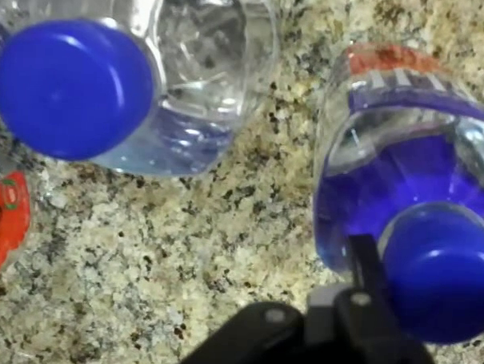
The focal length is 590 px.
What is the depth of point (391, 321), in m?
0.116
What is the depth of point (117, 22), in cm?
14.5
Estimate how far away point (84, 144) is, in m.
0.129
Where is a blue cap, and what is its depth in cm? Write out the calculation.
Location: (73, 74)
Edge pixels: (74, 20), (74, 159)
Size in pixels = 159 - 20 = 139 px
True size ≈ 2.9 cm
Depth = focal length · true size / size in pixels = 590 · 2.9 / 139 = 12.3 cm
